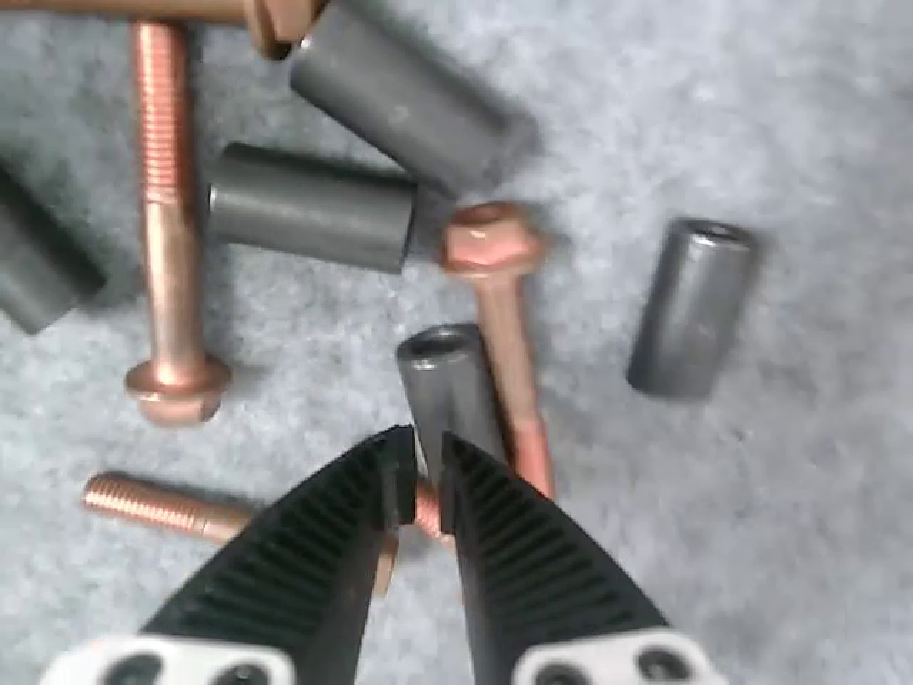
Q: How far does the crowded sleeve at (452,390) lie from the point of view of this shot?
a) 0.072 m
b) 0.022 m
c) 0.040 m
d) 0.130 m
A: d
Q: Estimate the lone sleeve at (692,306)'s real width, not how big it looks in the image. (Unit: meters)
A: 0.018 m
Q: What's the end-to-end length of the lone sleeve at (692,306)?
a) 0.079 m
b) 0.171 m
c) 0.037 m
d) 0.017 m
A: c
Q: Give me the depth of the bolt shaft.
a) 0.560 m
b) 0.133 m
c) 0.273 m
d) 1.147 m
A: b
